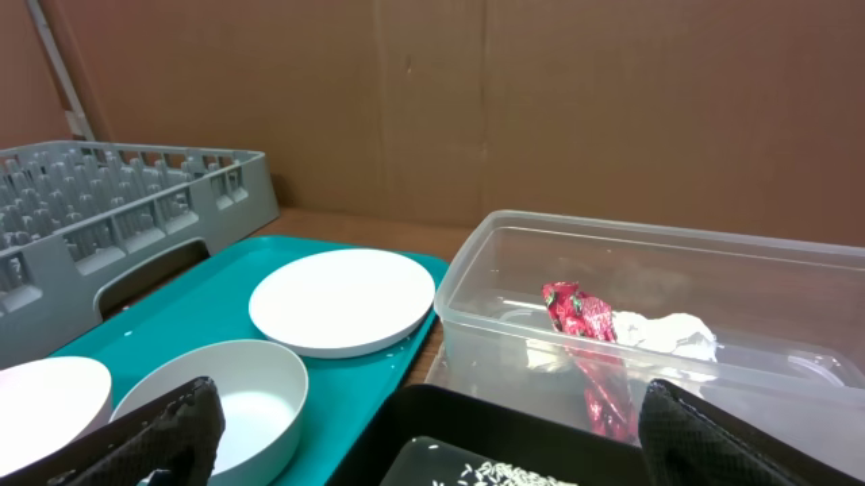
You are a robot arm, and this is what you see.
L/R offset to the plate located at (343,301) - Left by 9.2 centimeters
L/R offset to the bowl located at (253,366) - Left by 13.4 centimeters
tool tip to the bowl located at (253,366) along axis - 18.9 centimeters
